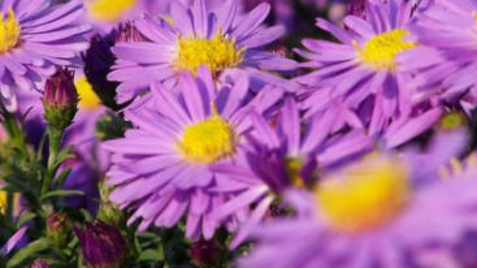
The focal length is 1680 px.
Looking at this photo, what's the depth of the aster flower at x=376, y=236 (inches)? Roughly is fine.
8 in.
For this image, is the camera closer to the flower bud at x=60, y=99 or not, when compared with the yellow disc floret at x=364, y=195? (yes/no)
No.
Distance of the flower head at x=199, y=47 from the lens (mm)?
295 mm.
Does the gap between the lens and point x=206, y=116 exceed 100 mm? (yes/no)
Yes.
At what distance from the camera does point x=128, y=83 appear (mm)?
288 mm.
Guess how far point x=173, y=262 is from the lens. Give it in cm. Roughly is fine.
29 cm.
